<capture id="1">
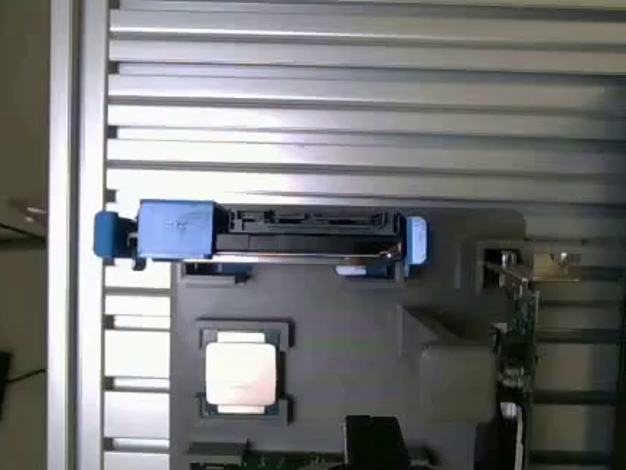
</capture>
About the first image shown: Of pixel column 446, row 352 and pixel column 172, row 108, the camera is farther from pixel column 172, row 108.
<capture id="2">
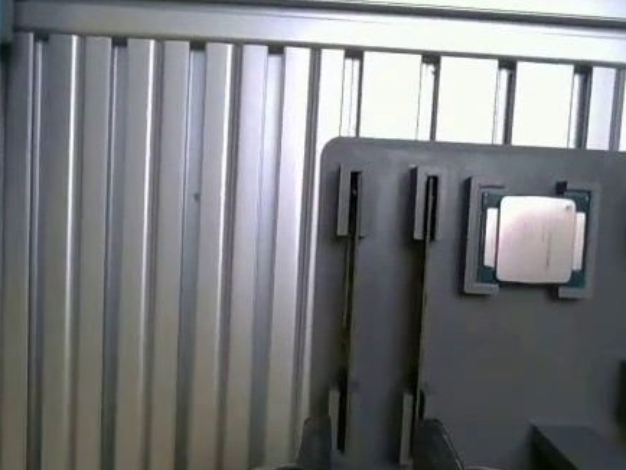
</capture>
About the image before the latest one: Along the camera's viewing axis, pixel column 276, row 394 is 33.8 cm out.
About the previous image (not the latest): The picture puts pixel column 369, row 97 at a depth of 36.1 cm.
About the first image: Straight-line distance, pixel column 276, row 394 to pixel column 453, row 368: 15.8 cm.
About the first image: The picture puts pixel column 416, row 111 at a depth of 35.9 cm.
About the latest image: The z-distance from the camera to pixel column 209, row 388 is 30.0 cm.
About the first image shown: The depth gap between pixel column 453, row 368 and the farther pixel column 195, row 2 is 16.2 cm.
